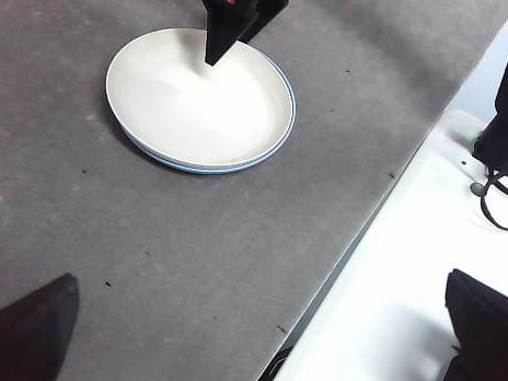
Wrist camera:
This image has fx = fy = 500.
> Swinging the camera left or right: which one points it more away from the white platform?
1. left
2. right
1
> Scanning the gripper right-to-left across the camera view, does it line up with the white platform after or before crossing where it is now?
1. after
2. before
2
